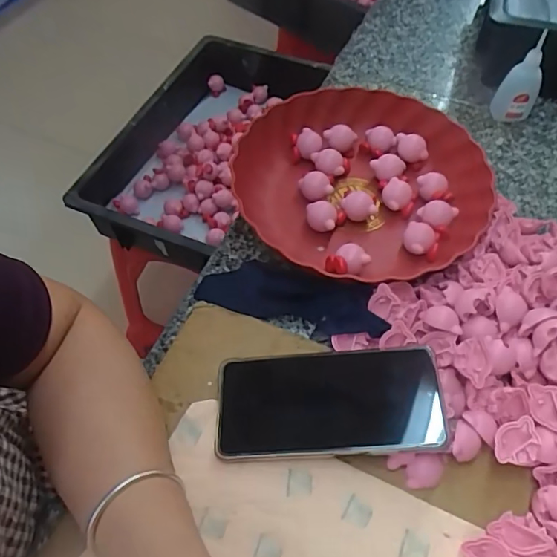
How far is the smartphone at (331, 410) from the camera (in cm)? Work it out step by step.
Edge pixels: (218, 412), (442, 397)
Real size across the view ≈ 16.6 cm
Apparent size = √((442 − 218)² + (412 − 397)²) = 225 px
Focal length ≈ 500 px
Distance = focal length × real size / apparent size = 500 × 16.6 / 225 = 36.9 cm
